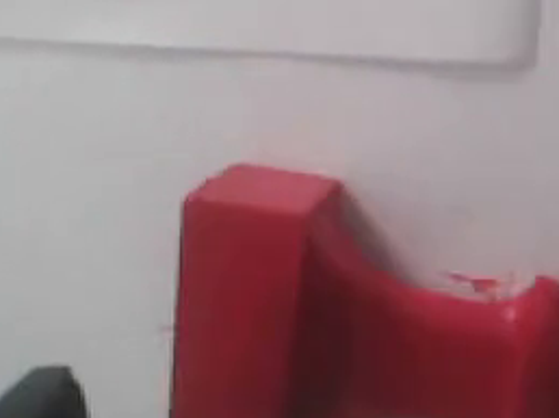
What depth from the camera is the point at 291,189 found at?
14.1 cm

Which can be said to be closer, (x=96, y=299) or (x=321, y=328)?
(x=321, y=328)

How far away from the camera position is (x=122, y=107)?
0.162 meters

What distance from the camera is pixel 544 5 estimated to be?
0.135m

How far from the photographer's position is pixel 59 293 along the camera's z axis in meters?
0.173

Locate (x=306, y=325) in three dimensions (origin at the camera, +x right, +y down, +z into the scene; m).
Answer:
(0.003, 0.014, 0.130)

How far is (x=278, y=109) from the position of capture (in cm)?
15.2

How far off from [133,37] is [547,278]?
6.9cm

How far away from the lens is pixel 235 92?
0.155 m

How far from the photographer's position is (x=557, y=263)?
14.1 cm

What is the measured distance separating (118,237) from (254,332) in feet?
0.144

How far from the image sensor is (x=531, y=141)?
0.139m

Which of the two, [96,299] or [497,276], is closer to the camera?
[497,276]

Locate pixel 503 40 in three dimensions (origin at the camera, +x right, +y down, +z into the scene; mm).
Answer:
(29, -22, 138)

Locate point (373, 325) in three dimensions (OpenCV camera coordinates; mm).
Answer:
(12, 15, 137)

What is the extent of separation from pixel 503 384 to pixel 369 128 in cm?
3.9

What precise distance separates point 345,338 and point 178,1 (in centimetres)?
5.5

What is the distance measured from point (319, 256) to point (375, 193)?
2.3 cm

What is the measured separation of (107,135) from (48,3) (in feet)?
0.072

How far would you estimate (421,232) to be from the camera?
0.484ft
